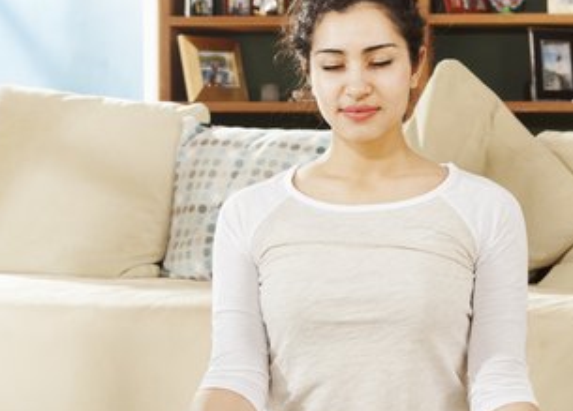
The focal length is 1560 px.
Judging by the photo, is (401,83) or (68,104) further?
(68,104)

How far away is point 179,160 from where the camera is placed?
3591mm

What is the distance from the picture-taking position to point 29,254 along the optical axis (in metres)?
3.54

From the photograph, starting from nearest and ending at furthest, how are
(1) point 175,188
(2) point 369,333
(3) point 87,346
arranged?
(2) point 369,333
(3) point 87,346
(1) point 175,188

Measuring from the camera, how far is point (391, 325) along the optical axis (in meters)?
1.91

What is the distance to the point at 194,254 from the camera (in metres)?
3.45

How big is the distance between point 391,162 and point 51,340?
123 centimetres

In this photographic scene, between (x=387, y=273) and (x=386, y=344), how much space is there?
0.09 metres

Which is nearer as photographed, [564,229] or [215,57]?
[564,229]

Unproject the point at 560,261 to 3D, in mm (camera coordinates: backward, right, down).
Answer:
(-3366, 593, 122)

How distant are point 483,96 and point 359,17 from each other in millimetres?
1491

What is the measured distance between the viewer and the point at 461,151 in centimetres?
334

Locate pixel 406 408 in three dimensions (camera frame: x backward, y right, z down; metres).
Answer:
(-1.91, 0.15, 0.25)

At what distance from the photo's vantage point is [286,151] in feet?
11.4

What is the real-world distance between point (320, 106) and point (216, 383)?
14.7 inches

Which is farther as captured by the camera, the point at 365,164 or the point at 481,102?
the point at 481,102

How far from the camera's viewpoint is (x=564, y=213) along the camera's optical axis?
332 cm

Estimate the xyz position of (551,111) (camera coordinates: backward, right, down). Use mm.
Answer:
(-5759, 975, -345)

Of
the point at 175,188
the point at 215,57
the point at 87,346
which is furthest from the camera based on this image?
the point at 215,57

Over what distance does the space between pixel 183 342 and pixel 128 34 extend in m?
3.37

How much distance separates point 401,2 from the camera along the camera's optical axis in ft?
6.56

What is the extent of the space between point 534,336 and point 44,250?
48.1 inches

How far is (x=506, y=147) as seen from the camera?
3.39 metres
